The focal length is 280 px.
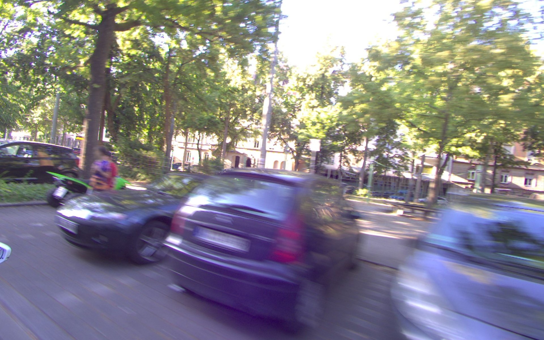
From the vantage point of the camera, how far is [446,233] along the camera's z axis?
2663 mm

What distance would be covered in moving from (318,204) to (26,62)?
18137 mm

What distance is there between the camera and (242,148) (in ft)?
170

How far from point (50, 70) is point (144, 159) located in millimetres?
6984

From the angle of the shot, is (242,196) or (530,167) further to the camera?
(530,167)

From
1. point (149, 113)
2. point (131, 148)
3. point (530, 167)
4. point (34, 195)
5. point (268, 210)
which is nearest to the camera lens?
point (268, 210)

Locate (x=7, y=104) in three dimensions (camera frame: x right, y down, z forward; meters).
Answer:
(-34.81, -9.18, 36.58)

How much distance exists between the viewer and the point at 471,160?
3794cm

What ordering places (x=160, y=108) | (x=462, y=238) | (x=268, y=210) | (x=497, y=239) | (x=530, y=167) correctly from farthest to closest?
(x=530, y=167) → (x=160, y=108) → (x=497, y=239) → (x=462, y=238) → (x=268, y=210)

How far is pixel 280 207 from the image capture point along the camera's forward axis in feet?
9.33

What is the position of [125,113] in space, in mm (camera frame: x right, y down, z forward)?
(-12806, -5340, 24212)

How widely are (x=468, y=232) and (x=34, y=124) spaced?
229 ft

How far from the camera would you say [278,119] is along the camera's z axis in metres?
32.3

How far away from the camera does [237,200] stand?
305 centimetres

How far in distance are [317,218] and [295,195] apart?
424 millimetres

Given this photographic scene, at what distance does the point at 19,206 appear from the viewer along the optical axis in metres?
6.38

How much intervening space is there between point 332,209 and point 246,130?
1675 inches

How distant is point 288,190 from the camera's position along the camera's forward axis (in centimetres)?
282

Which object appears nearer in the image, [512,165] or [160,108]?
[160,108]

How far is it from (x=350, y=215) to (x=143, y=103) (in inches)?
838

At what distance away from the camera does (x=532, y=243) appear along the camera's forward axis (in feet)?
10.2

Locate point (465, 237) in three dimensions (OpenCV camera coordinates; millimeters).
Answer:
(2349, 711, 3425)

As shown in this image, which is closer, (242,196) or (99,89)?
(242,196)
